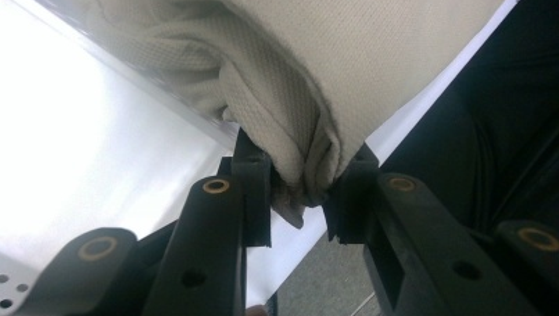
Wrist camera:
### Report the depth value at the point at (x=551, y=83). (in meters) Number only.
0.315

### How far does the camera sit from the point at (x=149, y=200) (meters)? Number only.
0.242

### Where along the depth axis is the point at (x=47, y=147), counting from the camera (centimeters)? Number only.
22.3

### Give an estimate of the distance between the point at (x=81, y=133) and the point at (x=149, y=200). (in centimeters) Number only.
7.0

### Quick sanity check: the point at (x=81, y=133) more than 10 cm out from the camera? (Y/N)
Y

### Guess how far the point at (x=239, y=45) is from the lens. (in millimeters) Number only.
84

